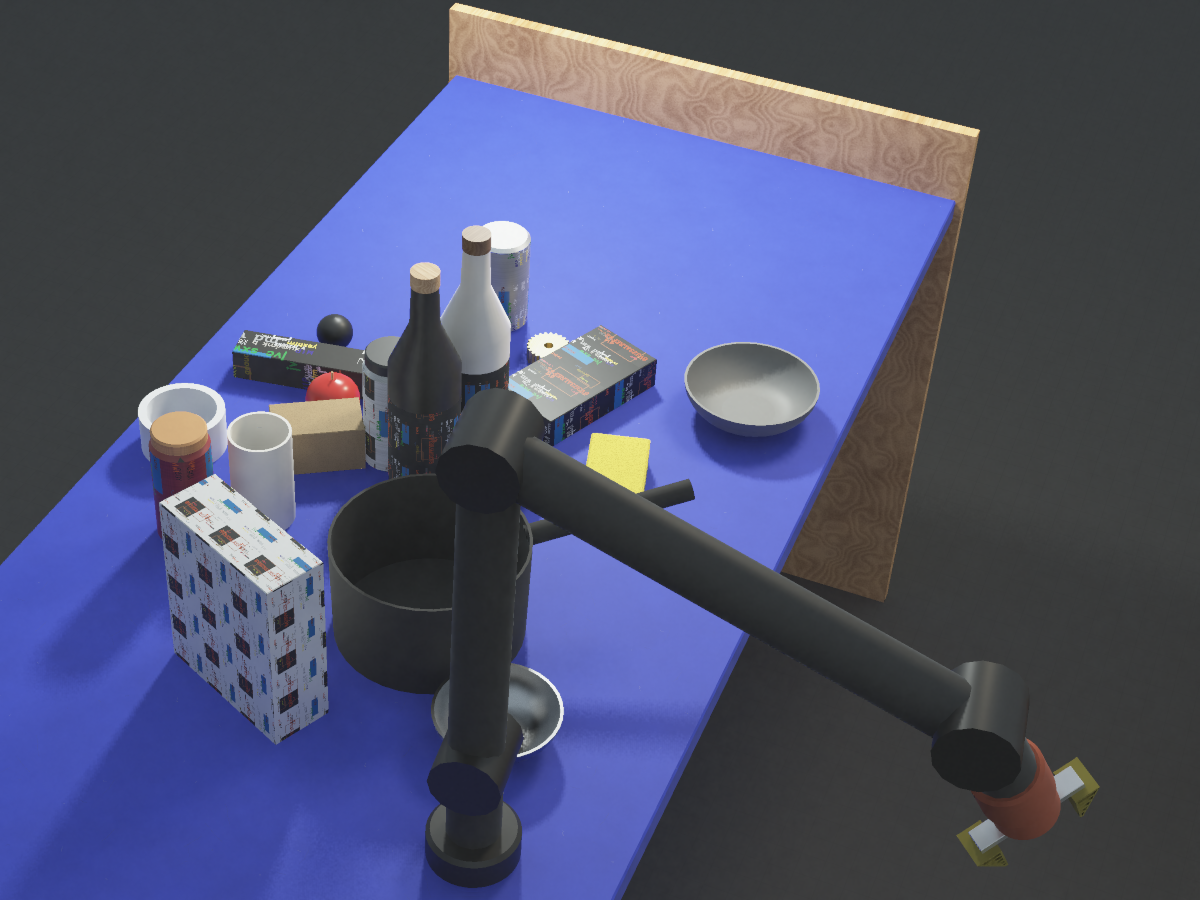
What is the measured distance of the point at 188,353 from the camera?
143.02 inches

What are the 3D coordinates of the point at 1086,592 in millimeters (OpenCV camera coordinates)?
(766, 224, 3293)

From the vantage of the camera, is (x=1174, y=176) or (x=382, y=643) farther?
(x=1174, y=176)

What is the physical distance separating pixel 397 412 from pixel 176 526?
30.2 centimetres

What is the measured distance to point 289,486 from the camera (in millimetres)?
2181

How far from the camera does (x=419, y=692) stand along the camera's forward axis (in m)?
2.035

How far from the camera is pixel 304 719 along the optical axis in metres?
1.987

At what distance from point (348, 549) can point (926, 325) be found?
1112mm

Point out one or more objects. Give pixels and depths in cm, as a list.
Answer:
- ball (334, 330): 242.3 cm

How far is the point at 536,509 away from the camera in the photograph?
61.86 inches

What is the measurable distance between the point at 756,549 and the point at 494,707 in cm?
56.1

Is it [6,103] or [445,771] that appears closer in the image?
[445,771]

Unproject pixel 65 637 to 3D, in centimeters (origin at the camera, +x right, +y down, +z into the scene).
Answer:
(-52.8, 18.5, 206.8)

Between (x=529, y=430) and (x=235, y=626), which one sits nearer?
(x=529, y=430)

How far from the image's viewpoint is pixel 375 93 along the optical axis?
4.348 meters

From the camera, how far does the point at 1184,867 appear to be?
9.428 ft

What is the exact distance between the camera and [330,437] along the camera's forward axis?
2253mm

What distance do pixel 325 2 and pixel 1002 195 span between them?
156.3 cm
